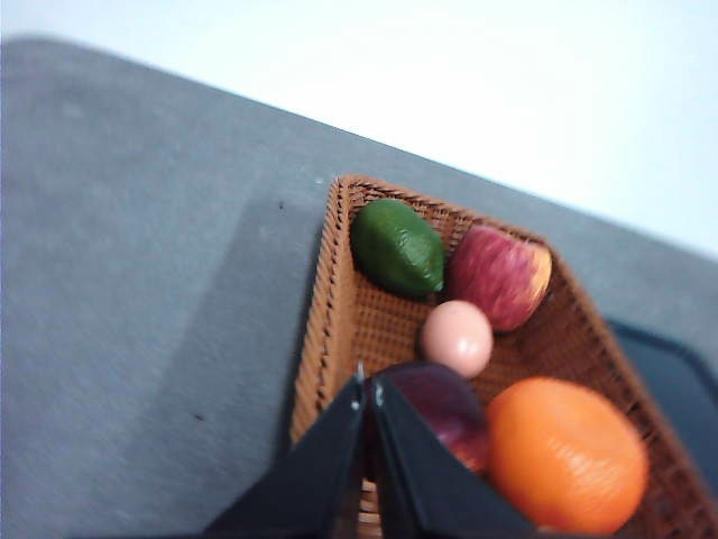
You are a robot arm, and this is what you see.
Given pixel column 647, row 23 and pixel column 339, row 319, return the one farther from the camera. Pixel column 647, row 23 lies farther out.
Find the basket. Give the pixel, then the depth in centimeters. Answer "N/A" if you can't see it. column 325, row 303, 25.2 centimeters
How far away from the viewer does the orange sit in centimeters? Answer "N/A" if you can't see it. About 22.1 centimeters.
Where in the image do you see the dark purple fruit, and how far from the camera (in centimeters)? Answer "N/A" if you can't see it. column 438, row 410, 20.9 centimeters
What's the straight distance from pixel column 37, row 253 over to the red apple @ column 499, row 275 in centimeters? Answer "N/A" if you can't see it. Around 28.9 centimeters.
